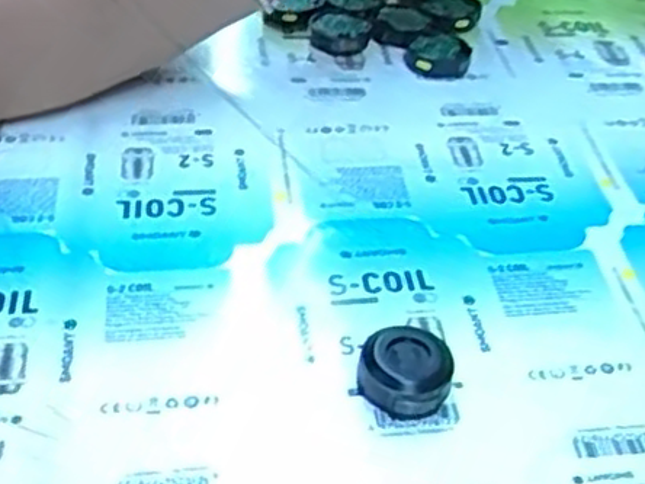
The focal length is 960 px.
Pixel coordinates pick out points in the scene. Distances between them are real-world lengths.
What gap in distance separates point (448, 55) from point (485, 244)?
136mm

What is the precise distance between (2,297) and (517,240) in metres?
0.189

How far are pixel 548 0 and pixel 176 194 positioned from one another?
10.65 inches

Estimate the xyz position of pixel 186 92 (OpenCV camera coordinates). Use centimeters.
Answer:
(-6.2, -6.8, 44.4)

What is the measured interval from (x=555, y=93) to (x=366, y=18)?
0.102 m

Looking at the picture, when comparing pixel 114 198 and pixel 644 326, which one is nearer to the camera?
pixel 644 326

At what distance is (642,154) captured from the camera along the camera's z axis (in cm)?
42.2

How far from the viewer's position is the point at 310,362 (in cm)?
31.4

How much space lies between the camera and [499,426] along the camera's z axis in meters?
0.294

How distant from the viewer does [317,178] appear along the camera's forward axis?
1.296ft

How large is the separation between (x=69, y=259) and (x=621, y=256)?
0.206 meters

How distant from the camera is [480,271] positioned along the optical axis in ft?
1.159

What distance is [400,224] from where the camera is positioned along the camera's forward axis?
0.375m

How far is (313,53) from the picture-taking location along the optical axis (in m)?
0.474

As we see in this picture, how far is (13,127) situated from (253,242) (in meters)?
0.119

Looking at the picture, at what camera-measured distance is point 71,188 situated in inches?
15.05

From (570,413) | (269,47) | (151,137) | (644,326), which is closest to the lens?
(570,413)

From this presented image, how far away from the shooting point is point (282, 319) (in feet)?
1.080

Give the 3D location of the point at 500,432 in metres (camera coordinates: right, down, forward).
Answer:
(0.055, 0.059, 0.292)

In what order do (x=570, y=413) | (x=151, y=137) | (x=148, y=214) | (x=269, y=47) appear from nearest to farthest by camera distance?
(x=570, y=413)
(x=148, y=214)
(x=151, y=137)
(x=269, y=47)

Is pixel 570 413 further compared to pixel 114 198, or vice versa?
pixel 114 198

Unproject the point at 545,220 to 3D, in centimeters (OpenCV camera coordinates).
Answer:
(8.9, -0.9, 38.0)
